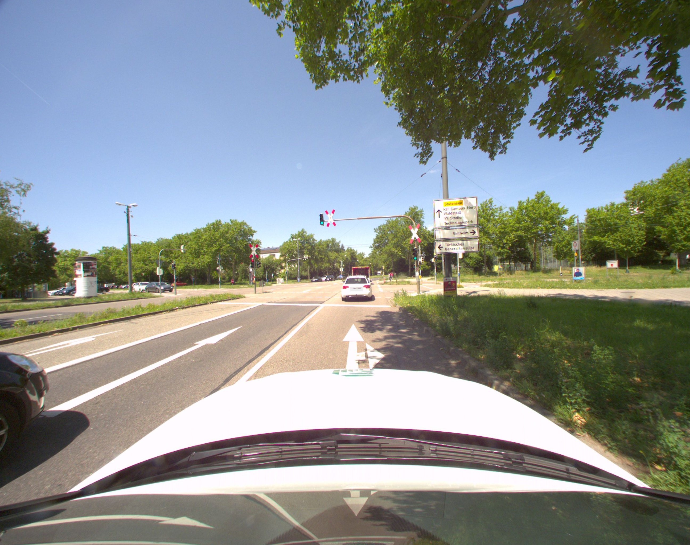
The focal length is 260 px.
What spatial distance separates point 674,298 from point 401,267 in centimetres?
5800

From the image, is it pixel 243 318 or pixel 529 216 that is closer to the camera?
pixel 243 318

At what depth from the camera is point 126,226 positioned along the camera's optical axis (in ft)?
100

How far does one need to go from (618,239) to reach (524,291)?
29.8 meters

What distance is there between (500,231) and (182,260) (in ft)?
262

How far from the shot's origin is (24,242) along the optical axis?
24.5 metres

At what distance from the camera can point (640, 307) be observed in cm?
843

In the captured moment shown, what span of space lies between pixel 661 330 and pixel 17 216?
4519cm

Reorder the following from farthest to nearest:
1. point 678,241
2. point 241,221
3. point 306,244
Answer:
1. point 306,244
2. point 241,221
3. point 678,241

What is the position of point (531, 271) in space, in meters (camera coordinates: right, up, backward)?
(31.42, -0.07, -44.75)

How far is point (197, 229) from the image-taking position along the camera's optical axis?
6663cm

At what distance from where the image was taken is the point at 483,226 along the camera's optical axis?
1884 inches

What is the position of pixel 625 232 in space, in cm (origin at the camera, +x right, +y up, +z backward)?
(3417, 464, -3202)

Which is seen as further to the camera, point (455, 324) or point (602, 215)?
point (602, 215)

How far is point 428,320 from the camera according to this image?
746 centimetres

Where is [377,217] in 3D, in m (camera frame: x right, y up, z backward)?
(1.97, 3.80, -18.38)

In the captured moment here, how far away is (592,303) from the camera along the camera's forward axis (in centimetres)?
927

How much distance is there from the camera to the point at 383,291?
1977 cm

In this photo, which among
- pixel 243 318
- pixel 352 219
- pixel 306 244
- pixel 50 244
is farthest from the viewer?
pixel 306 244

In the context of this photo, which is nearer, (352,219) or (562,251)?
(352,219)

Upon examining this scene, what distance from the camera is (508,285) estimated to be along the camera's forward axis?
18.6 meters

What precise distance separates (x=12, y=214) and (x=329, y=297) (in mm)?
33767

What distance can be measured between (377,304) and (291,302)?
17.2ft
